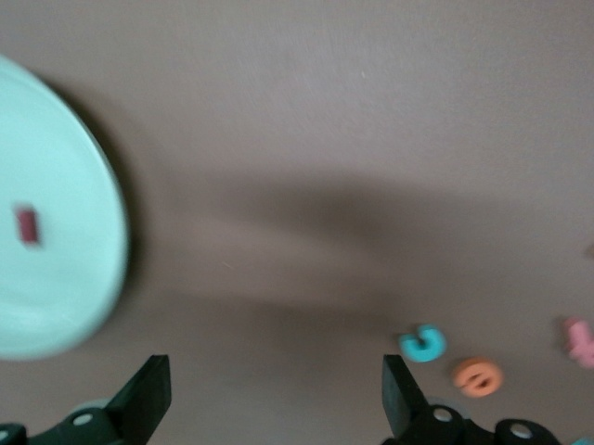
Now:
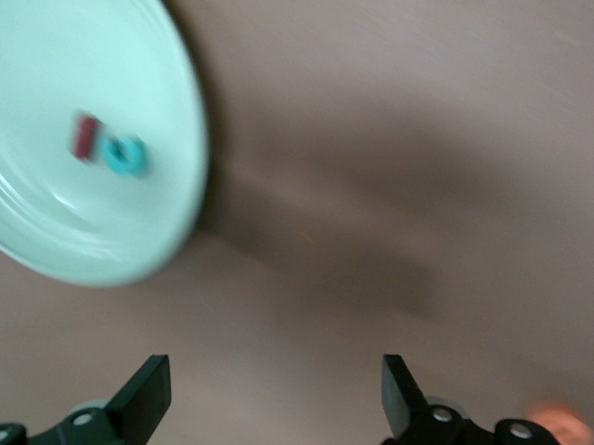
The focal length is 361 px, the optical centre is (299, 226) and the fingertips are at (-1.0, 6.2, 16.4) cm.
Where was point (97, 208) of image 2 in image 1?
[42, 283]
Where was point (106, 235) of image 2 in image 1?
[51, 305]
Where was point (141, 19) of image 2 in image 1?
[61, 125]
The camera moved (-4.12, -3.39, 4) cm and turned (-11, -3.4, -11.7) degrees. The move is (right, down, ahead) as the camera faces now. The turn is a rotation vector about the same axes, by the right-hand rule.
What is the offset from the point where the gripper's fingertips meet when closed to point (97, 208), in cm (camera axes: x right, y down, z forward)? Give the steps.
Match in image 1: (42, 283)
Lens distortion: small
With the camera's turn undone = (42, 283) rotated by (11, 3.4, 11.7) degrees = (73, 164)
Parallax in y = 164 − 208 = -44 px
Pixels from centre = 164 − 226 = -62 px
Depth = (focal length × move down − pixels from centre × move ahead) / parallax = (361 × (-3.39) − (-62) × 4) / (-44) = (-1223.79 − (-248)) / (-44) = -975.79 / (-44) = 22.2 cm
Right of the camera = (x − centre x) × depth / focal length = (97 − 299) × 22.2 / 361 = -12.4 cm
Down from the camera = (y − centre y) × depth / focal length = (208 − 226) × 22.2 / 361 = -1.1 cm
From the fingertips = (right, down, depth) − fingertips = (-12.4, -1.1, 22.2) − (-1.0, 6.2, 16.4) = (-11.4, -7.3, 5.8) cm
Would closing now pinch that exact spot? no
